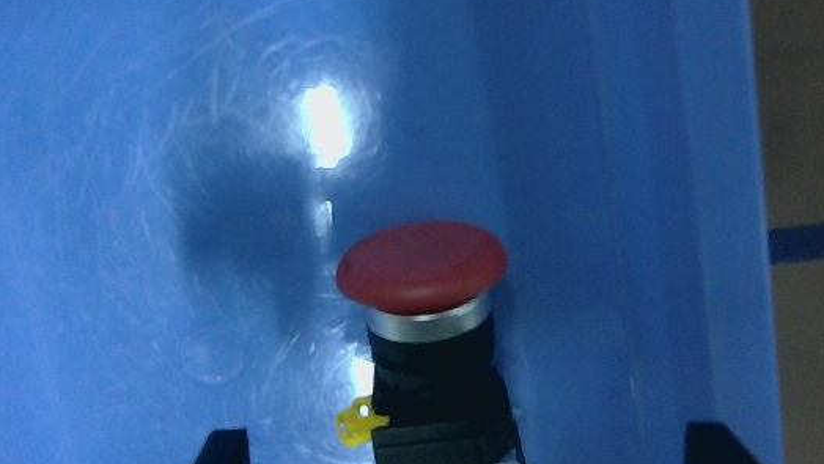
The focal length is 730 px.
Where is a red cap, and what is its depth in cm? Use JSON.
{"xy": [426, 266], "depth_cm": 16.3}
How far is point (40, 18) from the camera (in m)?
0.168
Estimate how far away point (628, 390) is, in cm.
18.9
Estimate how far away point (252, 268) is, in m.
0.183
